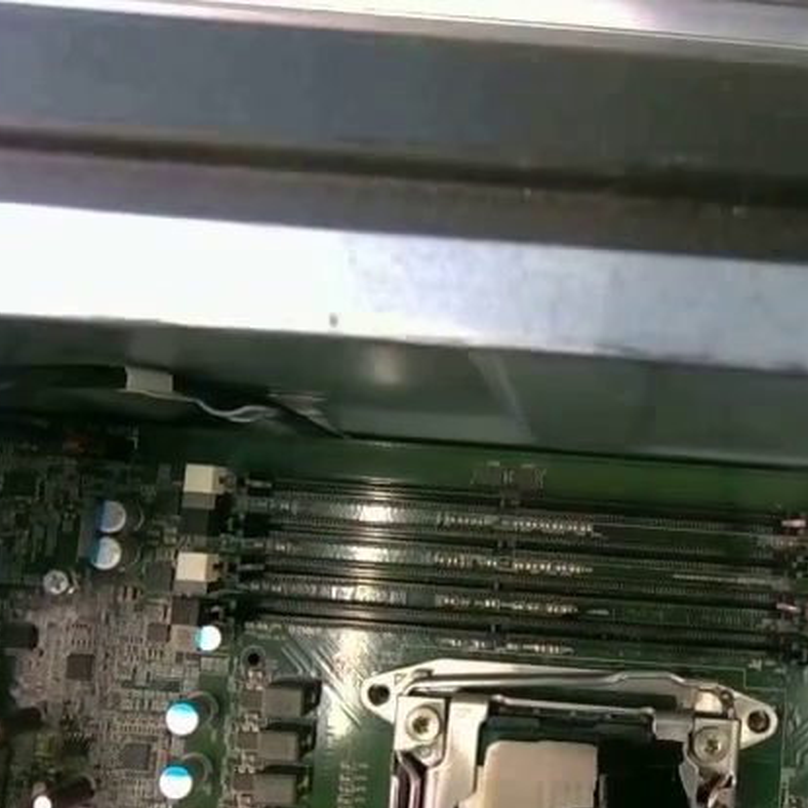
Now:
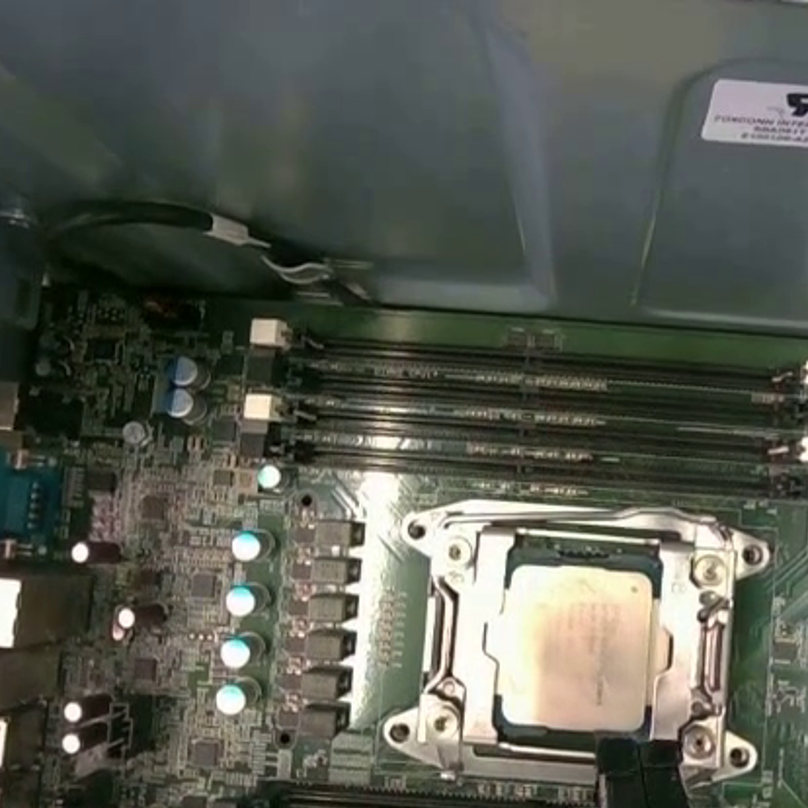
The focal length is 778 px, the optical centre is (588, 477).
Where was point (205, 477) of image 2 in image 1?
[139, 631]
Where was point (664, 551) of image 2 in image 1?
[658, 721]
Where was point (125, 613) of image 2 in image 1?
[45, 796]
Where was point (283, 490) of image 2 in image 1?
[227, 648]
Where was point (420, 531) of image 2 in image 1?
[382, 694]
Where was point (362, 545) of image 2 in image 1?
[316, 711]
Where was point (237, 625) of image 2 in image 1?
[173, 805]
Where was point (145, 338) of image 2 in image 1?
[70, 472]
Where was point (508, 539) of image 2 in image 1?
[481, 708]
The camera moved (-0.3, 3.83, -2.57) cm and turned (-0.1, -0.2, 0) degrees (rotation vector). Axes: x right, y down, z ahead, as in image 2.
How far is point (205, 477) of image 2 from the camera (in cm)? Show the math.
In image 1: (139, 631)
Lens distortion: small
Without the rotation = (139, 631) rotated by (0.1, 0.2, 0) degrees = (143, 629)
Shift in y = 629 - 477 = 152 px
Pixels from centre = 629 - 477 = 152 px
Depth = (focal length * move down - pixels from centre * move ahead) / shift = (778 * 3.83 - 152 * (-2.57)) / 152 = (2979.74 - (-390.64)) / 152 = 3370.38 / 152 = 22.2 cm
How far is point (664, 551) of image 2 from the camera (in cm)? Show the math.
In image 1: (658, 721)
Lens distortion: small
Without the rotation = (658, 721) rotated by (0.1, 0.2, 0) degrees = (661, 720)
Shift in y = 720 - 551 = 169 px
Pixels from centre = 720 - 477 = 243 px
Depth = (focal length * move down - pixels from centre * move ahead) / shift = (778 * 3.83 - 243 * (-2.57)) / 169 = (2979.74 - (-624.51)) / 169 = 3604.25 / 169 = 21.3 cm
